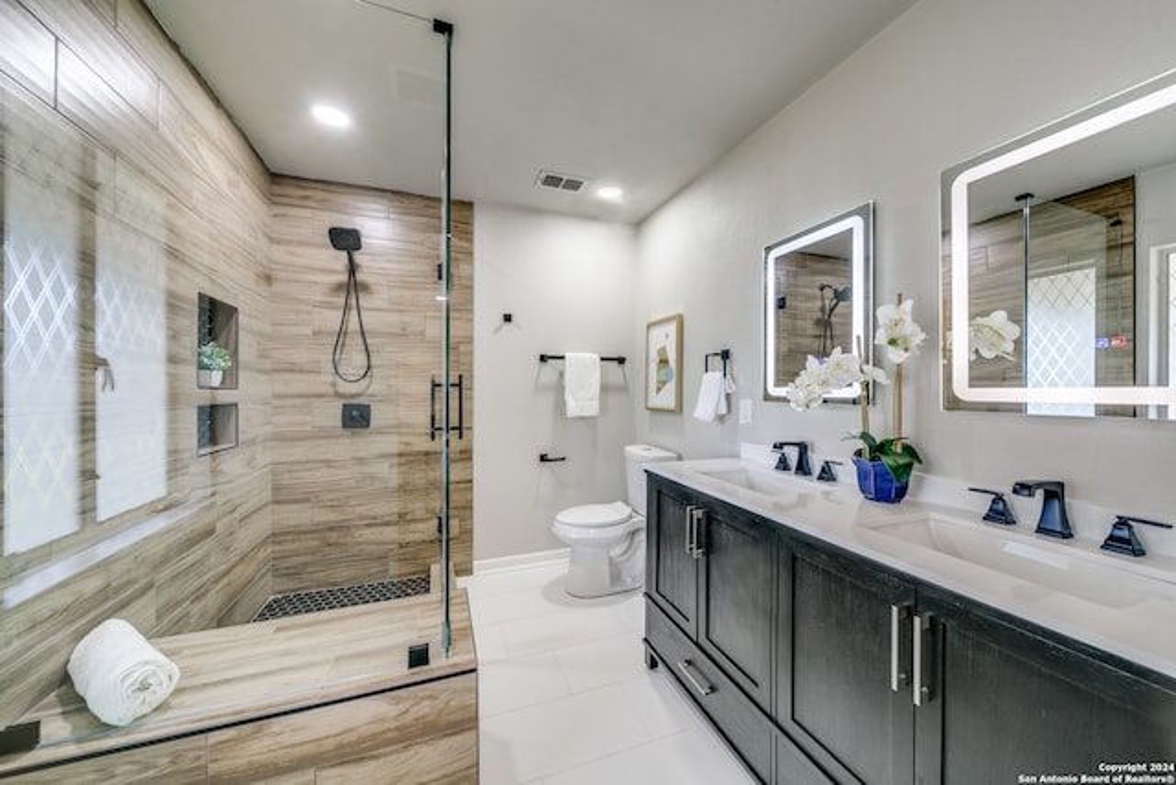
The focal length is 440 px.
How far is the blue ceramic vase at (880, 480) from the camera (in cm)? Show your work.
Edges: (856, 479), (908, 479)
True size ~ 16.1 cm
Apparent size = 908 - 856 = 52 px
Depth = focal length * true size / apparent size = 440 * 16.1 / 52 = 136.2 cm
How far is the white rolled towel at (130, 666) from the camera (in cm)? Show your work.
Edges: (82, 638), (154, 710)
True size ~ 25.9 cm
Apparent size = sqrt((154 - 82)**2 + (710 - 638)**2) = 102 px
Depth = focal length * true size / apparent size = 440 * 25.9 / 102 = 111.7 cm
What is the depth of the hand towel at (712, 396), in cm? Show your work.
Edges: (720, 371), (708, 422)
True size ~ 27.1 cm
Apparent size = sqrt((720 - 708)**2 + (422 - 371)**2) = 52 px
Depth = focal length * true size / apparent size = 440 * 27.1 / 52 = 229.3 cm
